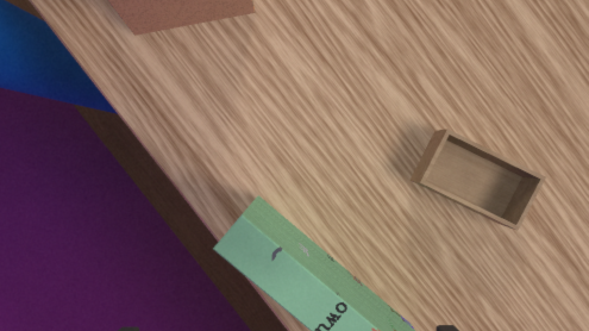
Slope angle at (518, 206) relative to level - 89°
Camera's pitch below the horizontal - 88°
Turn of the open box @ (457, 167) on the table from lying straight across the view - 26°
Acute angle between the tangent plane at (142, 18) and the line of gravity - 16°
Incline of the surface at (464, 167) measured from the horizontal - 0°
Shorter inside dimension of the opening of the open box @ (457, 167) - 34mm
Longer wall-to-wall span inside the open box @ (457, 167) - 66mm
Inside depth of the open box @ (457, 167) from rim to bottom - 22mm
